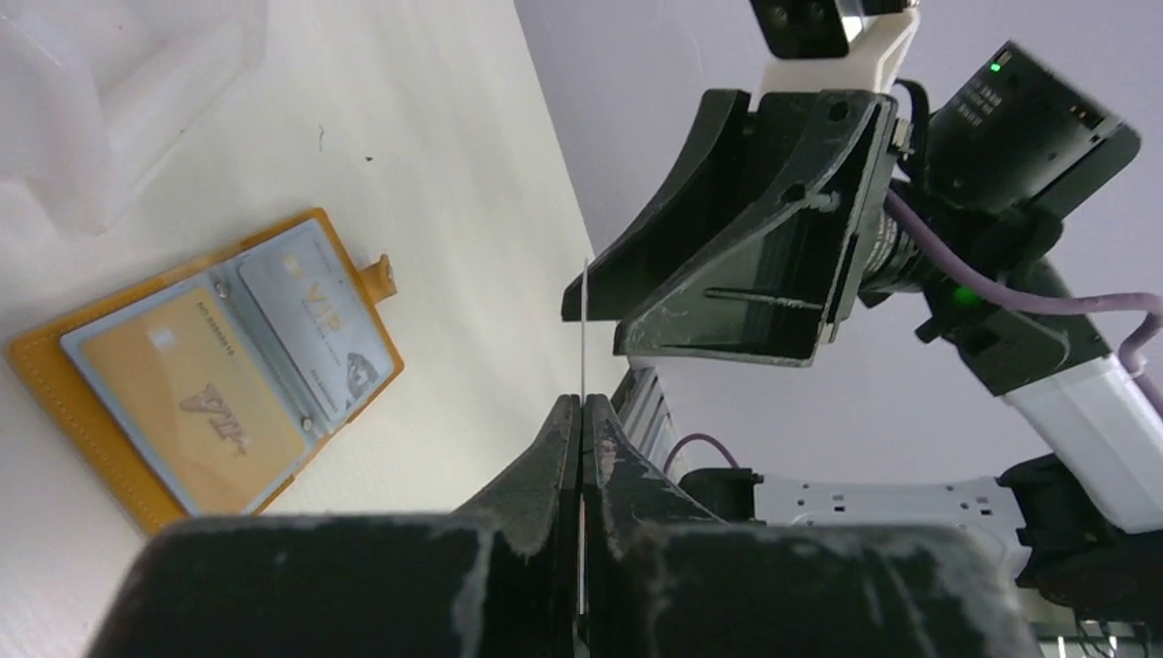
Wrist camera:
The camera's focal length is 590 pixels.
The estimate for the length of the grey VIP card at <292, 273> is 9.2 cm.
